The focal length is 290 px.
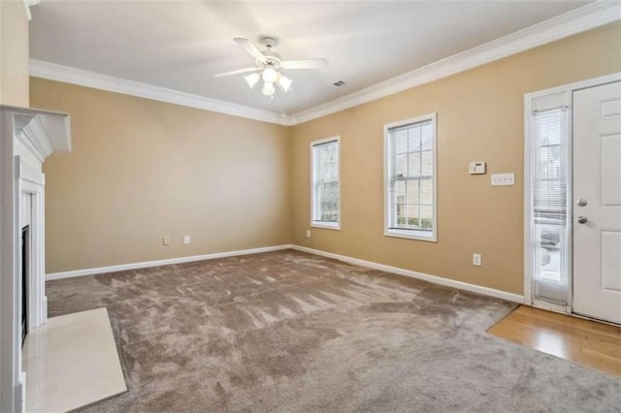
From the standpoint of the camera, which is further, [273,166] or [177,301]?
[273,166]

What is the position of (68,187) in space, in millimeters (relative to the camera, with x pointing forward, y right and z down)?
(3871, -3203, -250)

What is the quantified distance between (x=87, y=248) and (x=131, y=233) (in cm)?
55

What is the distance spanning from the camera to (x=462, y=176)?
3.48 m

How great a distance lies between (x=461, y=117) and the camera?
3475 mm

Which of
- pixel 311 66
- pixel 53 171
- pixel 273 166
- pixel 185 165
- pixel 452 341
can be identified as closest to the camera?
pixel 452 341

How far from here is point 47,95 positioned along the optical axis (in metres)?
3.71

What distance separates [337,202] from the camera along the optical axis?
5.25 m

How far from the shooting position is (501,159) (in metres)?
3.14

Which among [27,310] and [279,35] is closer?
[27,310]

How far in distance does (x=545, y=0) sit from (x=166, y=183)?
16.4 feet

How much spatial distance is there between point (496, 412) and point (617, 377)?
3.14ft

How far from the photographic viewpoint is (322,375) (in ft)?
5.85

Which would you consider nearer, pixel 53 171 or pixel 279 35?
pixel 279 35

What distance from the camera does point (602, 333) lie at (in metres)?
2.35

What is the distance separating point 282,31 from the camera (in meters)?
2.91

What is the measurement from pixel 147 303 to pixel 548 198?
410 cm

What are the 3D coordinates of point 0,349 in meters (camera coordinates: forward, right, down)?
(1.26, -1.33, 0.61)

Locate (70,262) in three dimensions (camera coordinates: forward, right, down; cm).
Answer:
(389, -319, 74)

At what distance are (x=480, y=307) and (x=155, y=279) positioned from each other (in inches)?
149

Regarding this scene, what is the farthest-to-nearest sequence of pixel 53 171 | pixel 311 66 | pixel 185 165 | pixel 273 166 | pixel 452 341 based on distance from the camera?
pixel 273 166, pixel 185 165, pixel 53 171, pixel 311 66, pixel 452 341

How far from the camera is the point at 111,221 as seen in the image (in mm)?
4184

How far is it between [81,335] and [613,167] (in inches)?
180
